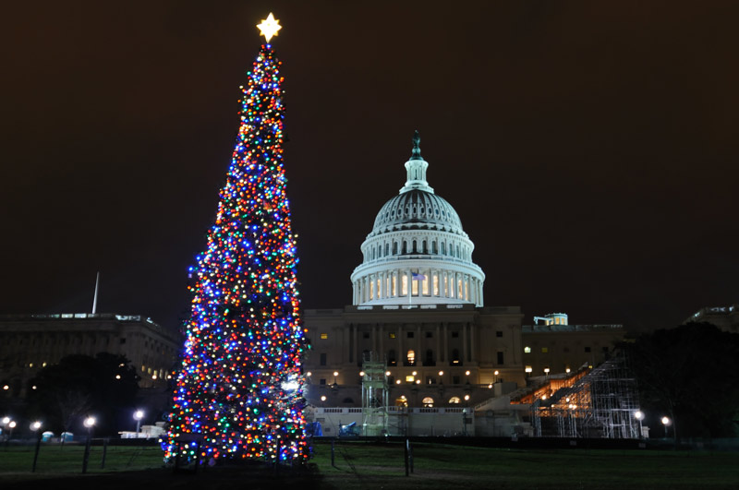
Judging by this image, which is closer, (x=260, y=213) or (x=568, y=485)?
(x=568, y=485)

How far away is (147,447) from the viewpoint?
52.3 metres

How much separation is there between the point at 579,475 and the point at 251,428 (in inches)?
509

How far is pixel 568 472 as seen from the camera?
31234 millimetres

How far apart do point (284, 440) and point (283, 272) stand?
6.94 m

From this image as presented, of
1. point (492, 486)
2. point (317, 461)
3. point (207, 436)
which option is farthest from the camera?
point (317, 461)

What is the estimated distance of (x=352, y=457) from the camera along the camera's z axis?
41.3 metres

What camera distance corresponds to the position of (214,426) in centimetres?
3042

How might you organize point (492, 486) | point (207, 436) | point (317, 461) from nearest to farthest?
point (492, 486) → point (207, 436) → point (317, 461)

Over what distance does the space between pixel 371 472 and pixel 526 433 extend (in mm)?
52412

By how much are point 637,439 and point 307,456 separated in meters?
38.4

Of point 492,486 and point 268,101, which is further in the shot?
point 268,101

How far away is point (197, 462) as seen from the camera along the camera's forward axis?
2744 centimetres

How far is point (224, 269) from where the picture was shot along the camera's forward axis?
32031mm

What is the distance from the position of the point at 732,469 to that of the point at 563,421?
147 ft

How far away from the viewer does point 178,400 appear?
30.7 metres

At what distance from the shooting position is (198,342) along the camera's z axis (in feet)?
102

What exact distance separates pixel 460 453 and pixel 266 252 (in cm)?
2235

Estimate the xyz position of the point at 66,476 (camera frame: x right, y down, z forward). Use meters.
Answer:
(-10.55, 8.06, 26.70)

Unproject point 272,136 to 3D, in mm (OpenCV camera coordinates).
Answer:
(-4348, -4910, 34594)

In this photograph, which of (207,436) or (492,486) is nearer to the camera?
(492,486)

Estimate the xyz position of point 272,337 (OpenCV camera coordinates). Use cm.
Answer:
(-395, 378, 3144)

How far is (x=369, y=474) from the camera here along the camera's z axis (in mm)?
28969
